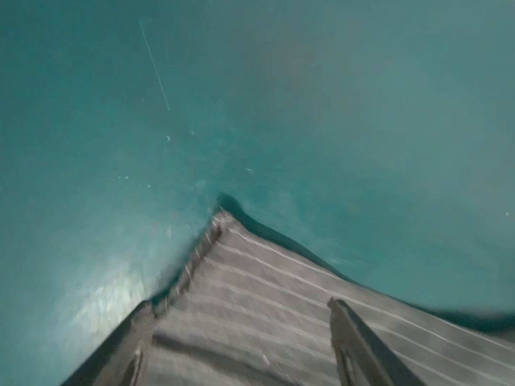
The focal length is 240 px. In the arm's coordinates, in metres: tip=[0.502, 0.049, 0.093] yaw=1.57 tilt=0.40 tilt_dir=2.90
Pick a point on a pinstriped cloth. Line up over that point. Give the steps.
Pinstriped cloth: pixel (243, 332)
Where the gripper would land: (228, 250)
Error right in the image ≈ 0.010 m
Error up in the image ≈ -0.058 m
Image right, in the arm's axes = (cos(yaw), sin(yaw)) = (cos(1.57), sin(1.57)) = (0.001, 1.000)
Image up, in the arm's axes = (-sin(yaw), cos(yaw)) = (-1.000, 0.001)
Move = error right · image right + error up · image up = 0.010 · (0.001, 1.000) + (-0.058) · (-1.000, 0.001) = (0.058, 0.010) m
New position = tip + move = (0.502, 0.049) + (0.058, 0.010) = (0.560, 0.059) m
Length of the move = √(0.058² + 0.010²) = 0.059 m
Already lined up (within 0.02 m)? 0.059 ≥ 0.02, so no
